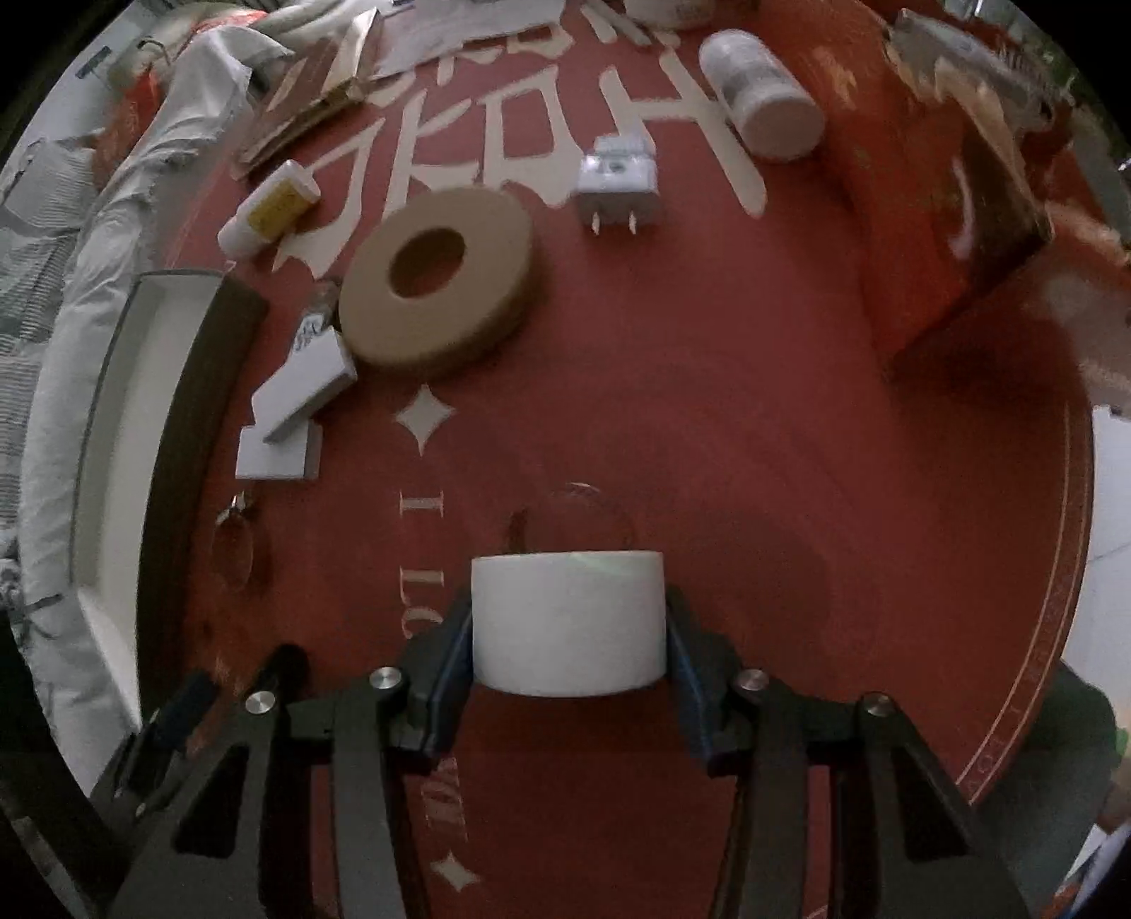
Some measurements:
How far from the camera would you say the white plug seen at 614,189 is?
It's 12.7 centimetres away.
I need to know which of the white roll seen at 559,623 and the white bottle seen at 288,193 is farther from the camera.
The white bottle, I'd say.
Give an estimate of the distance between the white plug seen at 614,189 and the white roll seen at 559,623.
They're about 13.9 centimetres apart.
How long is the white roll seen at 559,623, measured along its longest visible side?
My estimate is 4.5 centimetres.
